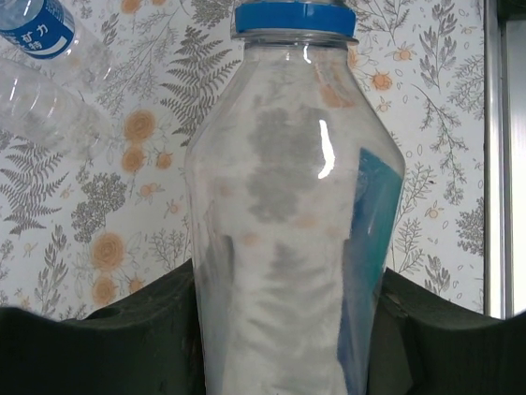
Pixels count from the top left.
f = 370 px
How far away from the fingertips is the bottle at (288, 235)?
approximately 7.1 cm

